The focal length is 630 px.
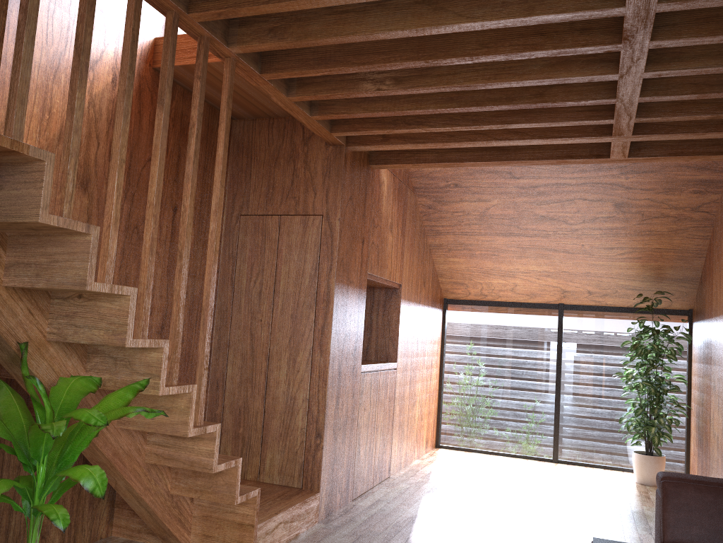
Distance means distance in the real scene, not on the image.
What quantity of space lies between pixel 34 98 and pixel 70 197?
1.10 metres

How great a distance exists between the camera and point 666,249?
5.32 m

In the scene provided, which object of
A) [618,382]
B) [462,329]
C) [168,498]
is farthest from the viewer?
[462,329]

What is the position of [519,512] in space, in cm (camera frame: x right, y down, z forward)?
(100, 160, 422)

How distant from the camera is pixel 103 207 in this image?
123 inches

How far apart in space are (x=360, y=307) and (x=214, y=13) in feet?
7.59

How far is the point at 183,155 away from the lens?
146 inches

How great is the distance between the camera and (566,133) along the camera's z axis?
138 inches

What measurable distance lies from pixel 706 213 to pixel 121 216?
4.26 meters

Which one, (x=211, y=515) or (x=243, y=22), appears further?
(x=211, y=515)

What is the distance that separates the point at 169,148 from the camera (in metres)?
3.59

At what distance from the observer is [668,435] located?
17.6 feet

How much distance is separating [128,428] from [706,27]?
2718 mm

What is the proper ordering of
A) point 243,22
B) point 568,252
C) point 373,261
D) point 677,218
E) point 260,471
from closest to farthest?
point 243,22 → point 260,471 → point 373,261 → point 677,218 → point 568,252

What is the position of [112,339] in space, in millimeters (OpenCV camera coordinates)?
(-889, 221, 2149)

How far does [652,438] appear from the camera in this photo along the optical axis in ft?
17.6

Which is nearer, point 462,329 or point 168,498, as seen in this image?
point 168,498

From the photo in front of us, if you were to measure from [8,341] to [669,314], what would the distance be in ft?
18.3

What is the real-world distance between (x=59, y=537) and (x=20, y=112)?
2.12 m

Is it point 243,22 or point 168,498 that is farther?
point 168,498

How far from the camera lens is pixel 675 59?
2.59 meters

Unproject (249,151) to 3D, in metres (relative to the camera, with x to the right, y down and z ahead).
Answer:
(-0.81, -0.82, 4.14)

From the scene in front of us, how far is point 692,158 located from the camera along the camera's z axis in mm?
3706
